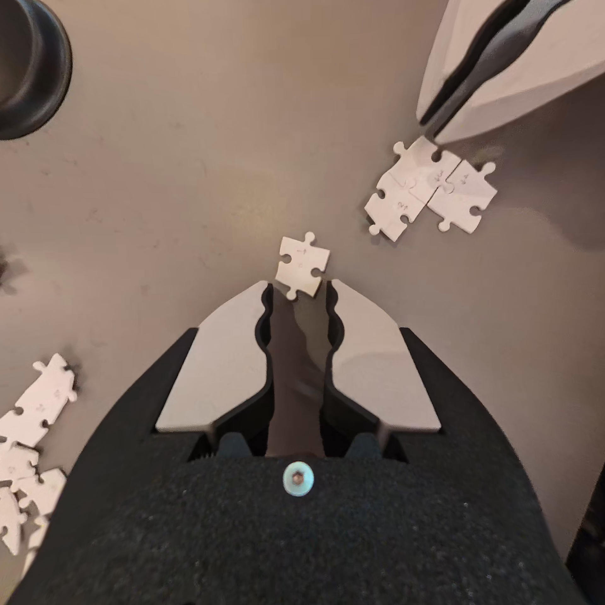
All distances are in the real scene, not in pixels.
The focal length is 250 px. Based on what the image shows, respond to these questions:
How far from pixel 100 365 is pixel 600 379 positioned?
286 mm

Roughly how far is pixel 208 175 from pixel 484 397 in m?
0.203

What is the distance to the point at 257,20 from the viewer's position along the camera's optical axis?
0.486 feet

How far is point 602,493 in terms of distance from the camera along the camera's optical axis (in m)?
0.150

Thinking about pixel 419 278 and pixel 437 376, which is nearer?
pixel 437 376

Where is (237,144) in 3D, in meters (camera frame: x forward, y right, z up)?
(0.150, -0.039, 0.094)

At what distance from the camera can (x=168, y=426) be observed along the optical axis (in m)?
0.062

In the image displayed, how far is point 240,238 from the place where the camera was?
151 mm

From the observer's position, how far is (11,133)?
15.9cm

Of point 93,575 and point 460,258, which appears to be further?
point 460,258

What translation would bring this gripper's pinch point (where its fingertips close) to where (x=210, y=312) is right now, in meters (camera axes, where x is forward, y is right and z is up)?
(0.009, -0.054, -0.016)

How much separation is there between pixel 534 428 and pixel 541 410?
0.41 inches

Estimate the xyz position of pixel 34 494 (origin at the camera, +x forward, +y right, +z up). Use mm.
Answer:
(159, -168, -120)

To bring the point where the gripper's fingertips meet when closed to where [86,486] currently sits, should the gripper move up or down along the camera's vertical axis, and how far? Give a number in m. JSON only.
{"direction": "down", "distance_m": 0.047}

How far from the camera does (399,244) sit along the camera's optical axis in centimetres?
14.3

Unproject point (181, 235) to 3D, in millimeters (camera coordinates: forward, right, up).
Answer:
(154, -73, 40)

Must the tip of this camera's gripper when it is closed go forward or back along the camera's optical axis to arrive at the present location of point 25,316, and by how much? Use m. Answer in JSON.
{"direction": "forward", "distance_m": 0.019}

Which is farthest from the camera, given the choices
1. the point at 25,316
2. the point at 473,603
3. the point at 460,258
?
the point at 25,316

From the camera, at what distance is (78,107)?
15.7cm

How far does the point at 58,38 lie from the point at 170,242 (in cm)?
14.0

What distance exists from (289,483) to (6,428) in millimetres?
215

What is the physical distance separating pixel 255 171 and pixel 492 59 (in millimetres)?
141

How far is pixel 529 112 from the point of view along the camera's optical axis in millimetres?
137

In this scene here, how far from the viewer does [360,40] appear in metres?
0.144

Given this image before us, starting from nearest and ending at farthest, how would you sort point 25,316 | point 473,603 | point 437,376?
point 473,603, point 437,376, point 25,316

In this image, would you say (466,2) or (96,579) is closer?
(96,579)

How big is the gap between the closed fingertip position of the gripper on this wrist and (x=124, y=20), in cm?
19.4
